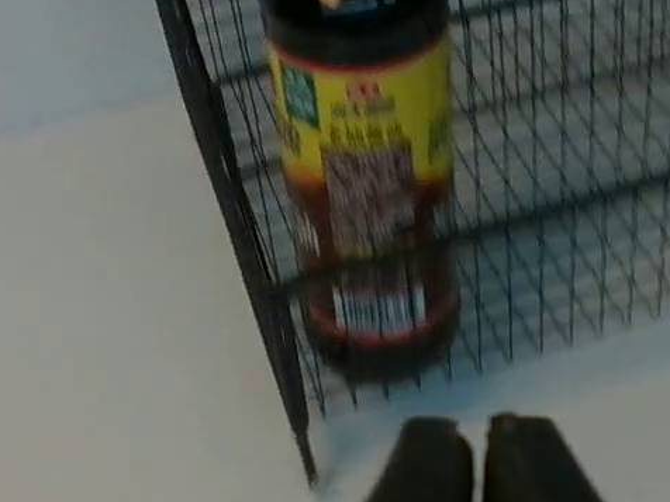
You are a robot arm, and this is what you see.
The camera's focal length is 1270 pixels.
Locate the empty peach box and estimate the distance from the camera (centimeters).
not in this picture
